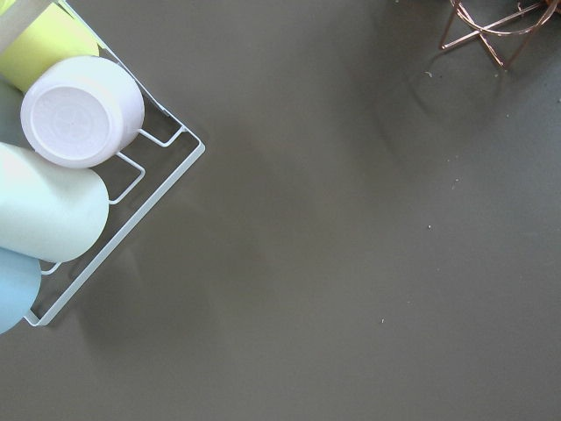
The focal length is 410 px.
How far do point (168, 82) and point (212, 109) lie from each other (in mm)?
58

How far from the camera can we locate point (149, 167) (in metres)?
0.402

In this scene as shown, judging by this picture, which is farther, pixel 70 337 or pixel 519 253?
pixel 70 337

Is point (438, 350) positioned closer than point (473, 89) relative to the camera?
Yes

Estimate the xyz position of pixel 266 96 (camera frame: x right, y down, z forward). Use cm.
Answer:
(-1.5, -11.6, 40.4)

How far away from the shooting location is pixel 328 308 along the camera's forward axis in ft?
1.164

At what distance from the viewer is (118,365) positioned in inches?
14.43

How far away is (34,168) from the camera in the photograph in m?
0.256

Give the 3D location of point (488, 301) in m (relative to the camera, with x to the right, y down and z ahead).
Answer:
(0.173, 0.074, 0.340)

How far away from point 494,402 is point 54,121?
0.378 m

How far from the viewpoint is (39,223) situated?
0.871ft

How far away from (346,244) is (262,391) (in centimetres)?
14.6

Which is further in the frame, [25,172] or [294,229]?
[294,229]

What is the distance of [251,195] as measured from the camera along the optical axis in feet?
1.263

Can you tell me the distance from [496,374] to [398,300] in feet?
0.309

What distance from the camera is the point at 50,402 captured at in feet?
1.204

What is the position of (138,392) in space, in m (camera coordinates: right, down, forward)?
(-0.125, 0.158, 0.359)

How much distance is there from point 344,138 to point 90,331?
29.7cm

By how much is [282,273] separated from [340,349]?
0.267 feet

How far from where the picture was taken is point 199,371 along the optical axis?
35.7 centimetres

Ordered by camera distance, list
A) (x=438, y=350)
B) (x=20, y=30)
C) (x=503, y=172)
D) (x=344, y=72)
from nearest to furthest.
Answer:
1. (x=20, y=30)
2. (x=438, y=350)
3. (x=503, y=172)
4. (x=344, y=72)

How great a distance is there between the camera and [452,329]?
33.9 centimetres

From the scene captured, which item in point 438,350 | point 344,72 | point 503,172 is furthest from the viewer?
point 344,72
